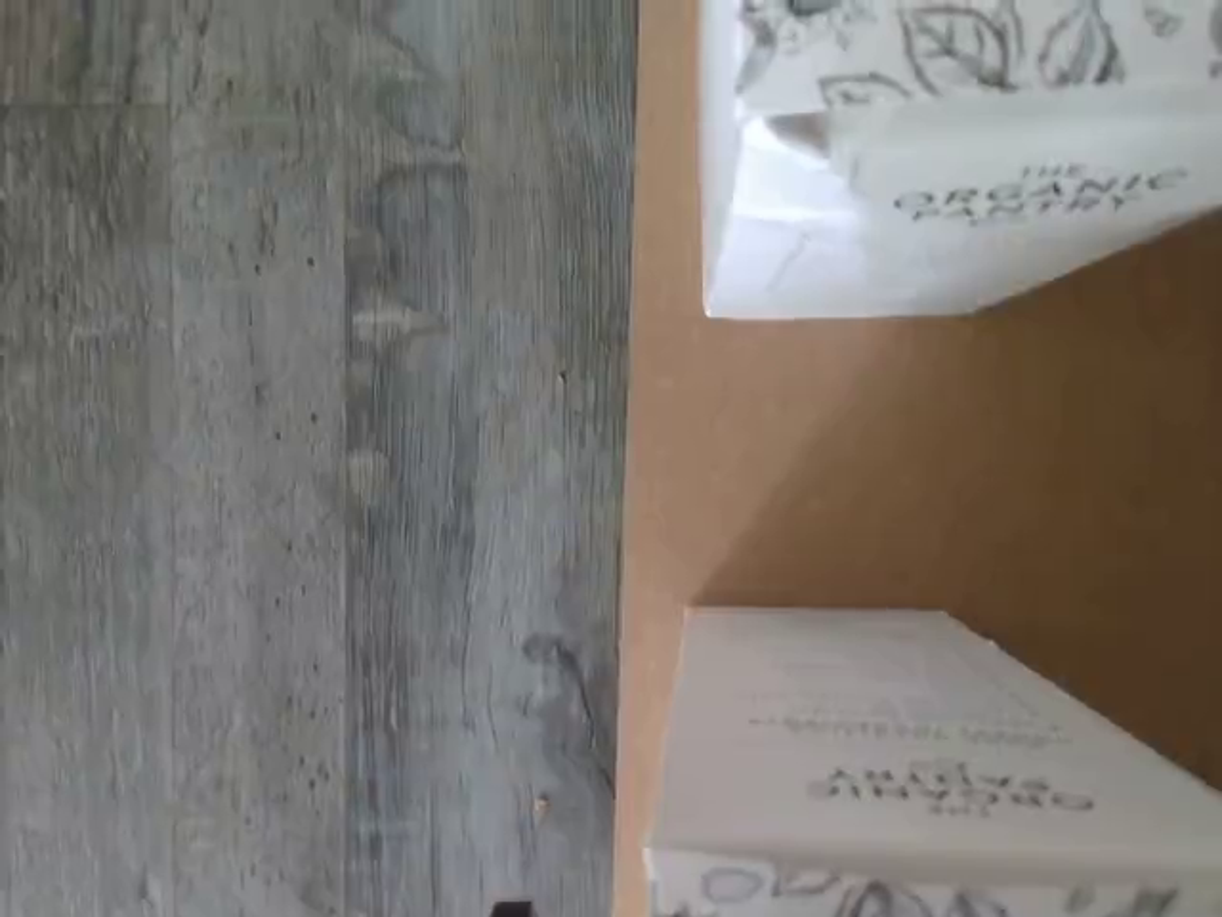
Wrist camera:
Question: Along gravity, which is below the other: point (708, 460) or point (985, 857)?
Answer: point (708, 460)

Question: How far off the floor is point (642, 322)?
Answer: around 6.9 centimetres

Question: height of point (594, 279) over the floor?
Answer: around 0.0 centimetres

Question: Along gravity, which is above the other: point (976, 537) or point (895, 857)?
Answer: point (895, 857)

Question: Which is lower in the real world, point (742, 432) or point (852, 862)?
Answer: point (742, 432)

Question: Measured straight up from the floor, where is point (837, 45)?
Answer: around 25.5 centimetres

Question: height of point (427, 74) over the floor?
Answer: around 0.0 centimetres

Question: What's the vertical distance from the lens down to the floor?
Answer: around 36.3 centimetres

